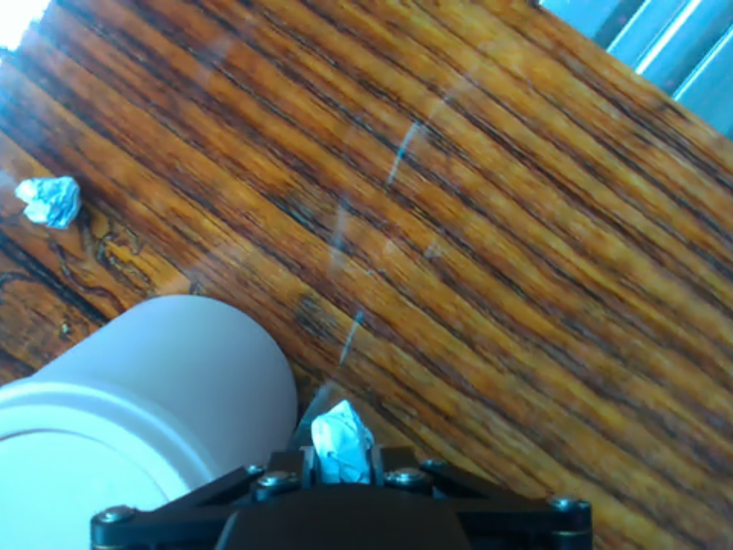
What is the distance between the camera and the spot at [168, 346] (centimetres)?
32.6 cm
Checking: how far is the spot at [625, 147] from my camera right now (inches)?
13.5 in
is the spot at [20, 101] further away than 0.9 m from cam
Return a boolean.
false
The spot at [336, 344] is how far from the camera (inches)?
15.6 in
